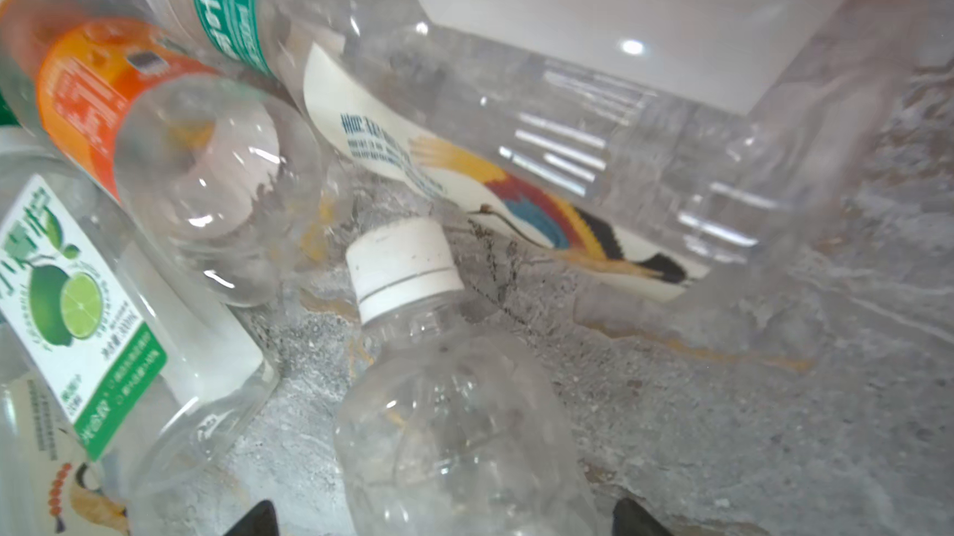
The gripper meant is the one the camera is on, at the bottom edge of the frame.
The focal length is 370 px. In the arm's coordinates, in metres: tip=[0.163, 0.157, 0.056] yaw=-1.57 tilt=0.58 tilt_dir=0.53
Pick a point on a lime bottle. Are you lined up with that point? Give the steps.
Lime bottle: at (84, 317)
Going straight down, the gripper lands at: (477, 458)
Offset right in the image ≈ -0.136 m
Offset up in the image ≈ 0.049 m
Image right, in the arm's axes = (cos(yaw), sin(yaw)) = (cos(-1.57), sin(-1.57)) = (0.001, -1.000)
Image up, in the arm's axes = (-sin(yaw), cos(yaw)) = (1.000, 0.001)
Move = offset right · image right + offset up · image up = -0.136 · (0.001, -1.000) + 0.049 · (1.000, 0.001) = (0.049, 0.136) m
Goal = tip + move = (0.163, 0.157) + (0.049, 0.136) = (0.212, 0.293) m
Length of the move = √(0.049² + 0.136²) = 0.145 m
Lined up (within 0.02 m)? 0.145 ≥ 0.02, so no
